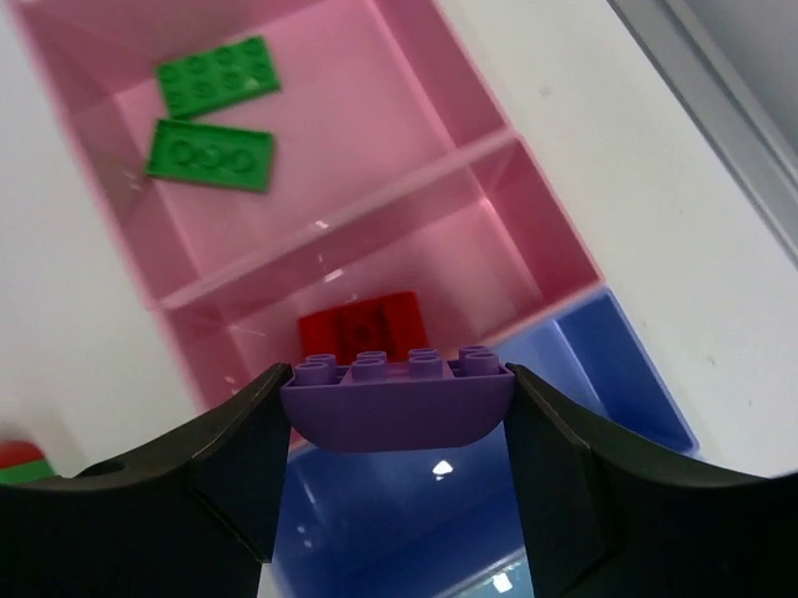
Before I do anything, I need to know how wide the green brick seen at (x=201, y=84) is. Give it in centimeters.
3.3 centimetres
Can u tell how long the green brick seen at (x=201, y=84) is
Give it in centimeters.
6.1 centimetres
